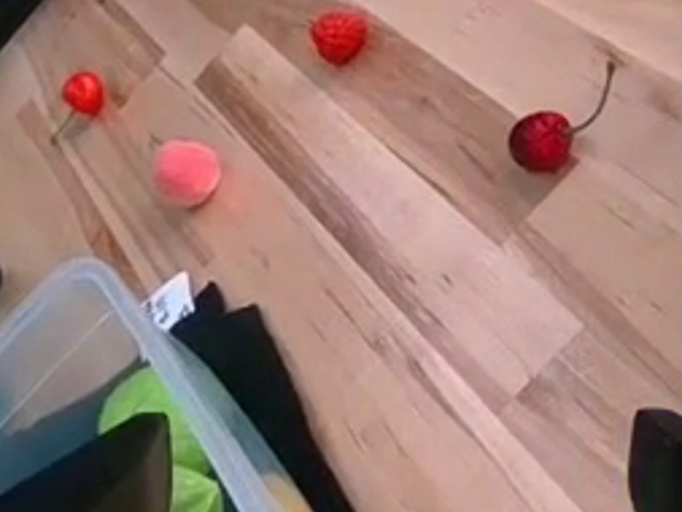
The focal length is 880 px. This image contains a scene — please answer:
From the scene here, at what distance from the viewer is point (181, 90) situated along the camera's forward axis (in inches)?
19.50

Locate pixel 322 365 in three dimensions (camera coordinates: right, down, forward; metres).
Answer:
(-0.008, 0.045, 0.355)

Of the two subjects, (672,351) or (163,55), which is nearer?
(672,351)

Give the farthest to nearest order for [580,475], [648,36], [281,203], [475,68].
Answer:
[281,203]
[475,68]
[648,36]
[580,475]

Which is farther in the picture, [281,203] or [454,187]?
[281,203]

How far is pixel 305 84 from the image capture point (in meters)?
0.436

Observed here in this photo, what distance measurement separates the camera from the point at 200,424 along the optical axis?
0.860 ft

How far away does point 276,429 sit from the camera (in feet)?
1.144

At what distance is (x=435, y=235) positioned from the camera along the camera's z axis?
1.153ft

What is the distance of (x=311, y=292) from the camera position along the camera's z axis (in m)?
0.375

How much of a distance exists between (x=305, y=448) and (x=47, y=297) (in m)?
0.114

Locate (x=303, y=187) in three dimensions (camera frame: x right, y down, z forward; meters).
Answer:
(-0.017, -0.031, 0.406)

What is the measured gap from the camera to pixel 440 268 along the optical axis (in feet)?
1.126

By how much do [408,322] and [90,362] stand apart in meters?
0.132

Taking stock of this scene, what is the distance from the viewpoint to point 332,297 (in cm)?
36.7

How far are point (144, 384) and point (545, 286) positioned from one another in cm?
15.3

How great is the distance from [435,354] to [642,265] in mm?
81

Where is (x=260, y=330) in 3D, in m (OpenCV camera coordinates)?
(-0.035, 0.032, 0.377)

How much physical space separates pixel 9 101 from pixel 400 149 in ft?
1.128

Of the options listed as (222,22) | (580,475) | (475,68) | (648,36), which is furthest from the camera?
(222,22)

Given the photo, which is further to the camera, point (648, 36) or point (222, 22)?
point (222, 22)

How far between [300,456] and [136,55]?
11.97 inches

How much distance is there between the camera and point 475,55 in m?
0.382
